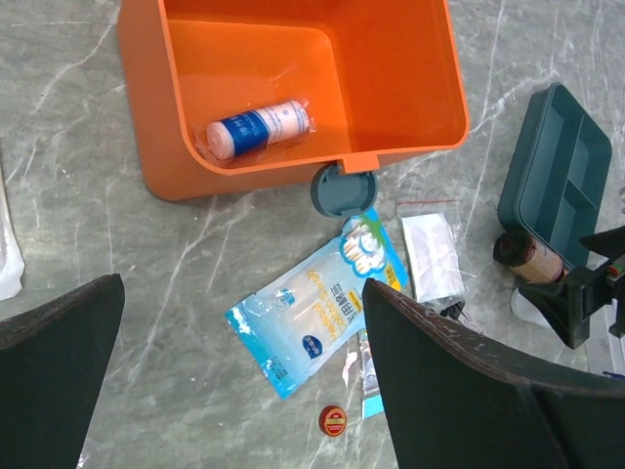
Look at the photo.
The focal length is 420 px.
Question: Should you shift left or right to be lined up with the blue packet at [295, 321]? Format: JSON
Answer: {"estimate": "right"}

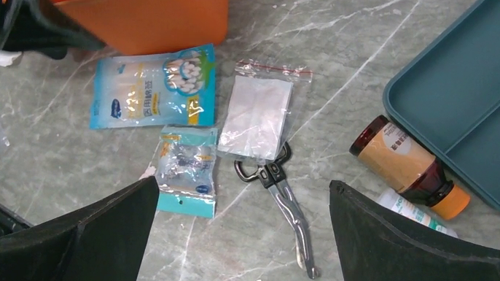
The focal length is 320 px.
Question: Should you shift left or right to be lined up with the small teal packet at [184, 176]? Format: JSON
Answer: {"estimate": "left"}

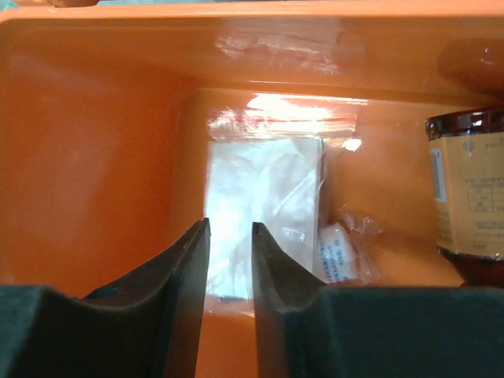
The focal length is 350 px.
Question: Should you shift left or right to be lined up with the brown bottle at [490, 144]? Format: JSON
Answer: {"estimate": "right"}

